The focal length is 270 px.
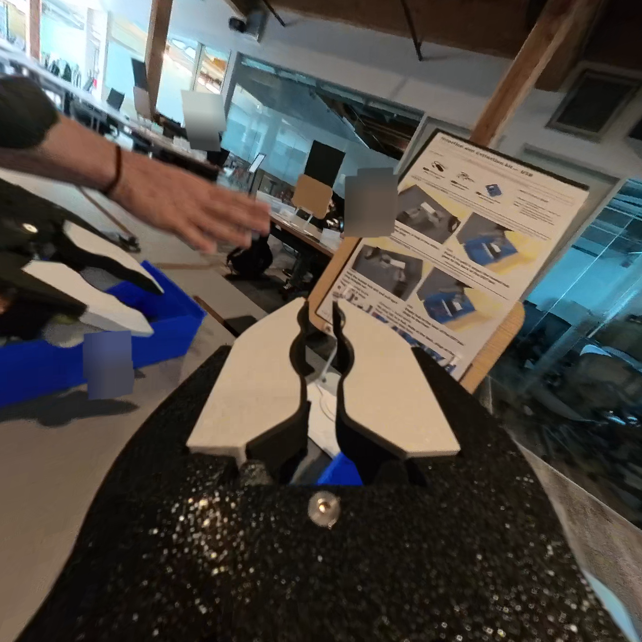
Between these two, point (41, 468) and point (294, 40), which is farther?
point (294, 40)

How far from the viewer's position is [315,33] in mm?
3952

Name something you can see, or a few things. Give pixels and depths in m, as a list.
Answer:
- blue bin (167,333): 0.448 m
- instruction board (451,260): 0.473 m

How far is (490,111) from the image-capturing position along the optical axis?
2023 mm

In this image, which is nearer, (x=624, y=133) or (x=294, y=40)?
(x=624, y=133)

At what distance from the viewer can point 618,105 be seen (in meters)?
2.544

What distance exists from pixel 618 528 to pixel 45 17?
943.8 centimetres

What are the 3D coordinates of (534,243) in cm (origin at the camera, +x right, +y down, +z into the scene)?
(35.4, -12.9, 44.7)

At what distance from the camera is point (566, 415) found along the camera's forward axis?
2174 mm

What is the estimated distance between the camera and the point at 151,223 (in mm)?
291

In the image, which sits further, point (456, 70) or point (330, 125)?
point (330, 125)

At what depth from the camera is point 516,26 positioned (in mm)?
2766

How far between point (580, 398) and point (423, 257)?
2942mm

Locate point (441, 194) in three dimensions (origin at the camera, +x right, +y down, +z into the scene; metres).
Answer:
(0.222, -0.233, 0.495)

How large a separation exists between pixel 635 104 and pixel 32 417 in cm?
447.2

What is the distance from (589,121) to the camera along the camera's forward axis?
2.658 meters

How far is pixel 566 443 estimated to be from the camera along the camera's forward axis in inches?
99.59

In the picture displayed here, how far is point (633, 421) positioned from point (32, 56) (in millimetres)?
9311
